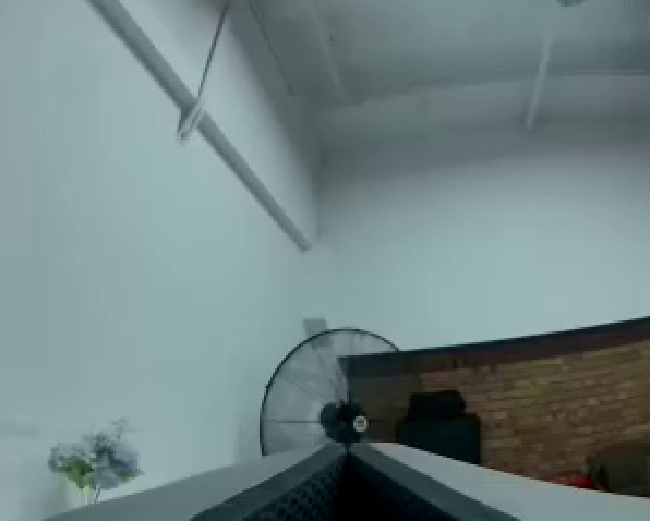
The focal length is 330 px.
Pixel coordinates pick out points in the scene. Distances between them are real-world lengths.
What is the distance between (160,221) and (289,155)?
1242 millimetres

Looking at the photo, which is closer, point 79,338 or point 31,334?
point 31,334

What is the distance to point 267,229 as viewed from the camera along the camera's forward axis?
5.701 ft

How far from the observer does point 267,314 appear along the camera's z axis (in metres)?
1.583

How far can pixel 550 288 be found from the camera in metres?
1.853

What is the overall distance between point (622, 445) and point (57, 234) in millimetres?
2849

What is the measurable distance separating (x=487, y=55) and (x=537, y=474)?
9.070 feet

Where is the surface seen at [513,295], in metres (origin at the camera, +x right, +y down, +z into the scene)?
(1.200, 0.212, 1.908)

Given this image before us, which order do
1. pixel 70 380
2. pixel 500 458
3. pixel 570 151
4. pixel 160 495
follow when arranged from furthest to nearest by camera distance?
pixel 570 151
pixel 500 458
pixel 70 380
pixel 160 495

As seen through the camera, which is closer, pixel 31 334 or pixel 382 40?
pixel 31 334

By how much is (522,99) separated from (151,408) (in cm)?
295.8

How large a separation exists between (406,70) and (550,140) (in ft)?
4.243

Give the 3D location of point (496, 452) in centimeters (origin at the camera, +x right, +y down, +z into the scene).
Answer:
(104.1, 116.2, 166.8)

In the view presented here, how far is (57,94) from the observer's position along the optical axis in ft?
2.043

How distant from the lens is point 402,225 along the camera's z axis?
231.7 centimetres

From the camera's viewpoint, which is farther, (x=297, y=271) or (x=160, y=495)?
(x=297, y=271)

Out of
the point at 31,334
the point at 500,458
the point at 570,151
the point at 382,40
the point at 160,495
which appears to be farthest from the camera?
the point at 570,151

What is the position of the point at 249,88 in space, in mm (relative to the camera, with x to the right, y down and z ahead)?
(-386, -887, 1581)

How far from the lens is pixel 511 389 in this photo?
1801mm

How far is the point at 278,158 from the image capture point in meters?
1.839

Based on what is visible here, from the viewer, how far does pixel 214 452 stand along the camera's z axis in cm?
98.3

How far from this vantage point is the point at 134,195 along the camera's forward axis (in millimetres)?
859

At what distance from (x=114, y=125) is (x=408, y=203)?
1978 millimetres
